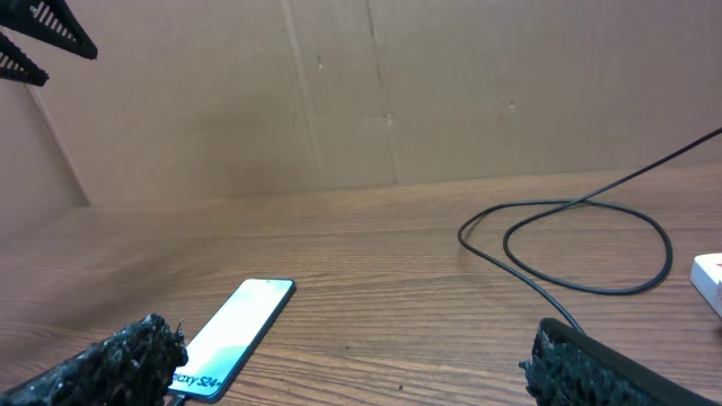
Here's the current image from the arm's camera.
how much sideways and how much vertical for the gripper to target the phone
I need it in centimeters. -> 13.5 left / 20.9 down
How far ahead of your fingertips is the phone, counting only the way the gripper faces (centimeters)? Just the number. -> 19.4
